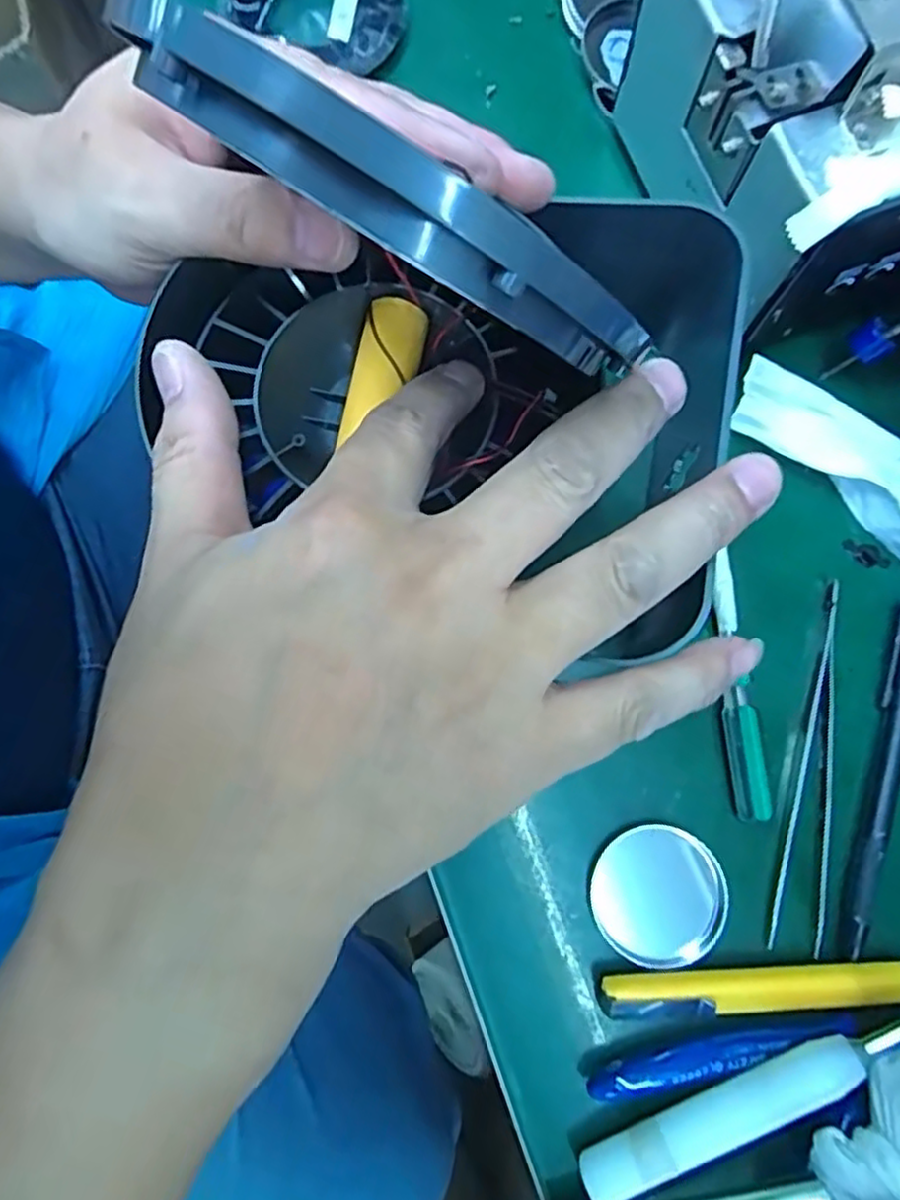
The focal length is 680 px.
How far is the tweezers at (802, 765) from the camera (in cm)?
25.7
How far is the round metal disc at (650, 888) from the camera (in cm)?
24.4
